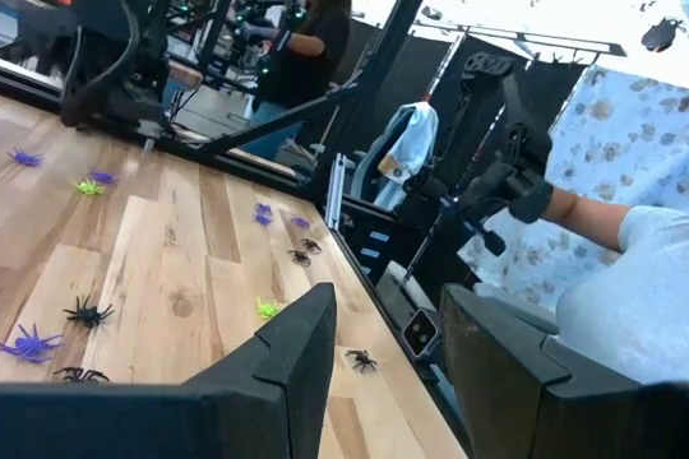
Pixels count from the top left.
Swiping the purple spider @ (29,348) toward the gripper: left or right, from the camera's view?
right
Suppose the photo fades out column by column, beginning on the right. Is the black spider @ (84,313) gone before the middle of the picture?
no
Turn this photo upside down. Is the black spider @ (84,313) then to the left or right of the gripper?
right
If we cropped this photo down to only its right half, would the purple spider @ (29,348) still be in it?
no
